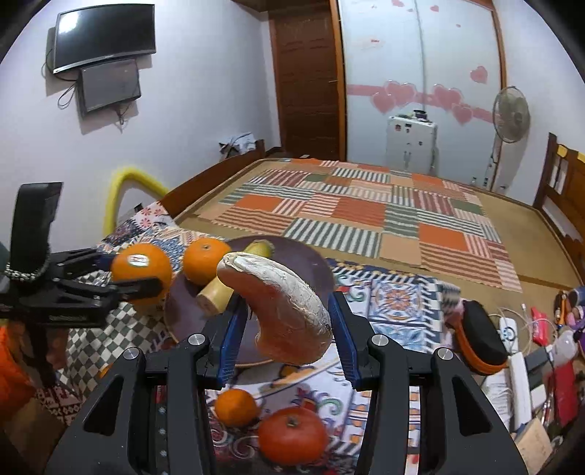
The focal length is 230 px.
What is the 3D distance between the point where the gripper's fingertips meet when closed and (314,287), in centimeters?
12.1

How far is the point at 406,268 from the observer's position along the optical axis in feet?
1.735

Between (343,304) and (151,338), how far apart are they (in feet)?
0.759

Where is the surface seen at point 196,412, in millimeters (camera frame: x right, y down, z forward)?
(-24, 46, 45)

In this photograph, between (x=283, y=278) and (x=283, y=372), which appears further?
(x=283, y=372)

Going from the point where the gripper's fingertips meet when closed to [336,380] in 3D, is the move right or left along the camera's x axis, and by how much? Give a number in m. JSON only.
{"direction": "right", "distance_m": 0.045}

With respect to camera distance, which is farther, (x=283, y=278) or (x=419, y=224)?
(x=419, y=224)

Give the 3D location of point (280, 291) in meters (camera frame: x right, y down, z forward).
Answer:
(-0.002, 0.022, 0.100)

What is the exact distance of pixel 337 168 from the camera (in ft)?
3.741

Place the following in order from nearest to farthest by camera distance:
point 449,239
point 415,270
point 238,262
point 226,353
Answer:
point 226,353 < point 238,262 < point 415,270 < point 449,239

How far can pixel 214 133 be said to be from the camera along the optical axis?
5.791 feet

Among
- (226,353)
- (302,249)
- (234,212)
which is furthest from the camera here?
(234,212)

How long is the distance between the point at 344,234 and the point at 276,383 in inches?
21.82

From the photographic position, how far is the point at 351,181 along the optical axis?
0.992 m

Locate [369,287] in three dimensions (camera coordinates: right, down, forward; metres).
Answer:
(0.102, 0.055, 0.259)

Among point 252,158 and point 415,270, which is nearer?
point 415,270

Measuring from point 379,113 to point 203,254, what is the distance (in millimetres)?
1999

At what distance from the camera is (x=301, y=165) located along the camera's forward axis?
1223 mm

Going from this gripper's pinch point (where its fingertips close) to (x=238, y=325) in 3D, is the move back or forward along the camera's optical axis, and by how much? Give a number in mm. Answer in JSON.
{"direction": "back", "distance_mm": 34}

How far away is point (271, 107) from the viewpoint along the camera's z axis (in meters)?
2.524

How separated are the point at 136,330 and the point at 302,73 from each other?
283.9 centimetres

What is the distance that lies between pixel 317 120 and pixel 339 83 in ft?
2.801

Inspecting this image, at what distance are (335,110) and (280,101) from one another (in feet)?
2.330

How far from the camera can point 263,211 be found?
0.827 meters

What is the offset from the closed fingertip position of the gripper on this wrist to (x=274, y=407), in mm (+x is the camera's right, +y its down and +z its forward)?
(-10, 104, 26)

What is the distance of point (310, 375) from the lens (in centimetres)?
17.9

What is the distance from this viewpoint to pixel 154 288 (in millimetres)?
169
